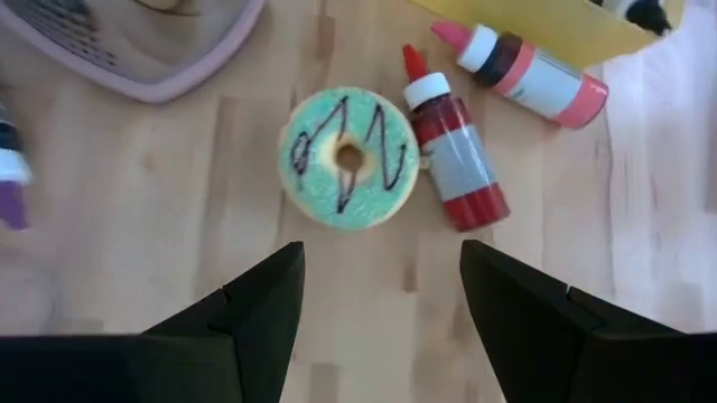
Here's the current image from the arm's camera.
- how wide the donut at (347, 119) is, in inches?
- approximately 3.1 in
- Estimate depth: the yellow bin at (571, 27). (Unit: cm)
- approximately 22.1 cm
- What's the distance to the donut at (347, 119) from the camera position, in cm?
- approximately 20.5 cm
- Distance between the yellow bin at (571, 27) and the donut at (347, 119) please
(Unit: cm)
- approximately 15.0 cm
